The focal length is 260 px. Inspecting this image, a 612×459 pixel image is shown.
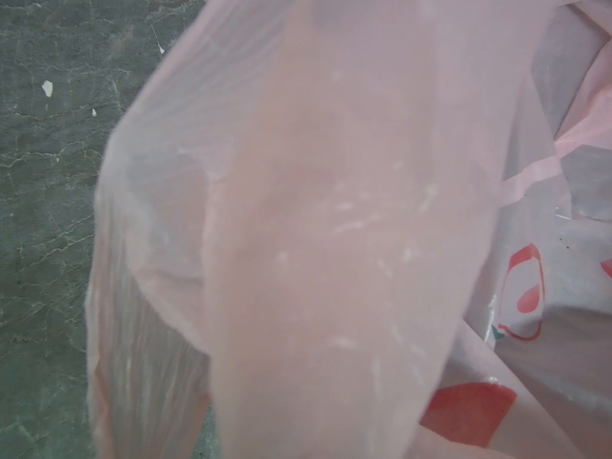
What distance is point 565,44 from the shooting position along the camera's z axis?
0.494 ft

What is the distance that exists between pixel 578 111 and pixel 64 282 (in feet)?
0.99

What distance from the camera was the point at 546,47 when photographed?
15.0cm

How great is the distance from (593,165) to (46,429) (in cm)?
31.4

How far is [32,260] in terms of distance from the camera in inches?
5.58

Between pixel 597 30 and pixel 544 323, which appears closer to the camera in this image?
pixel 544 323

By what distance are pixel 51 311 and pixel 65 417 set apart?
0.05 m

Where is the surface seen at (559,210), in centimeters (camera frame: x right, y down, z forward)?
(13.5, -1.0, 13.6)

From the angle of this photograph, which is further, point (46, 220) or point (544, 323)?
point (46, 220)

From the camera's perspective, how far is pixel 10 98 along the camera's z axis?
154mm

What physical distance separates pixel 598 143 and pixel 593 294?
3.16 inches

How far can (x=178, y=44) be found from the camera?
0.15 meters

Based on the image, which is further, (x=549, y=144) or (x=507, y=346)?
(x=549, y=144)

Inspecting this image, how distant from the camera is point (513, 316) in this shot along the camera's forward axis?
12.1 cm

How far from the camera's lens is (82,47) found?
157 millimetres

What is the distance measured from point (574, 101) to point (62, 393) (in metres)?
0.32

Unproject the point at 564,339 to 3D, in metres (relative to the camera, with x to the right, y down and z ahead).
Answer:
(0.120, 0.048, 0.120)

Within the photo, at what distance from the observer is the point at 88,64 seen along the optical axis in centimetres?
15.6

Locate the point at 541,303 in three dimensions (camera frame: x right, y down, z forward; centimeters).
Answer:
(11.3, 3.3, 12.4)

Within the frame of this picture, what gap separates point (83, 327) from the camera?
137 millimetres

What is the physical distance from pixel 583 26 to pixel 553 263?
0.14 meters
